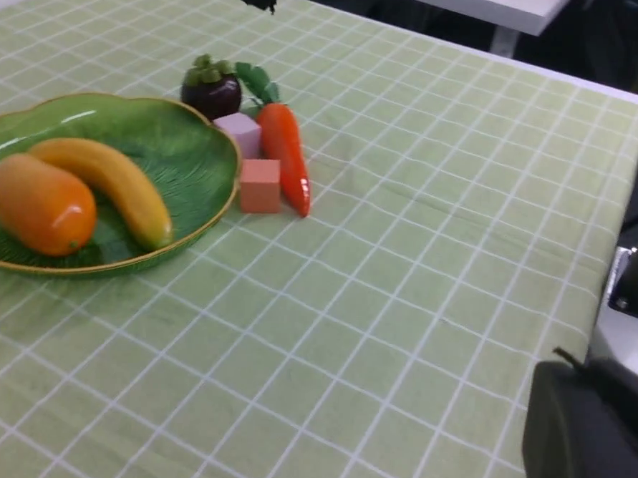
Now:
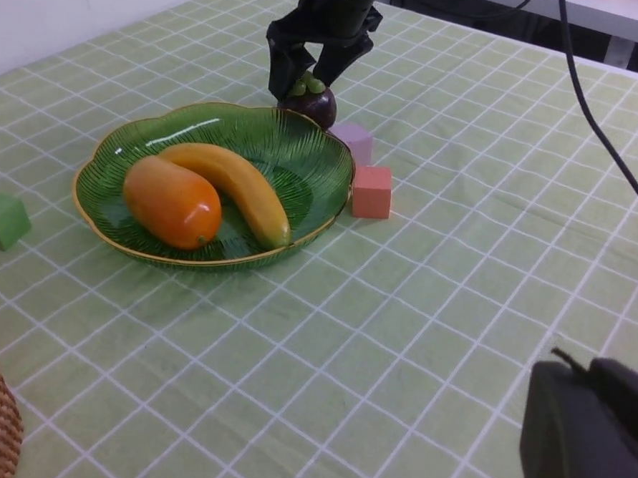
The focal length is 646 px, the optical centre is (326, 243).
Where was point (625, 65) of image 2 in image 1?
[510, 54]
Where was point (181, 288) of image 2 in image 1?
[52, 299]
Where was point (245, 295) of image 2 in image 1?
[126, 300]
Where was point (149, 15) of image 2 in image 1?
[19, 1]
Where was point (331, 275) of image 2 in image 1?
[218, 274]
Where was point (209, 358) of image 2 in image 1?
[84, 374]
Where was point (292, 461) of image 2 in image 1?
[176, 476]
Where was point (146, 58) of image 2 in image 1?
[15, 47]
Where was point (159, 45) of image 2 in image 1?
[30, 33]
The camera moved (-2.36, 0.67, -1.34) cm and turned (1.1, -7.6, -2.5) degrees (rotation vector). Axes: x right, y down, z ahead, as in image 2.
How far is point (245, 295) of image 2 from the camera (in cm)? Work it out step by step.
In image 1: (126, 300)
Lens distortion: small
With the camera's turn undone = (126, 300) rotated by (-1.1, 7.6, 2.5) degrees = (214, 304)
Shift in x = 214 - 245 = -31 px
Pixels from centre = 214 - 326 = -112 px
Depth = (focal length · move right - pixels from centre · move ahead) / shift = (646 · (-2.36) - (-112) · (-1.34)) / (-31) = (-1524.56 - 150.08) / (-31) = -1674.64 / (-31) = 54.0 cm
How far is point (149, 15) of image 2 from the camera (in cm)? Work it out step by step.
In image 1: (19, 1)
Lens distortion: small
With the camera's turn undone = (19, 1) rotated by (-1.1, 7.6, 2.5) degrees = (130, 16)
Shift in x = 130 - 149 = -19 px
Pixels from centre = 130 - 326 = -196 px
Depth = (focal length · move right - pixels from centre · move ahead) / shift = (646 · (-2.36) - (-196) · (-1.34)) / (-19) = (-1524.56 - 262.64) / (-19) = -1787.2 / (-19) = 94.1 cm
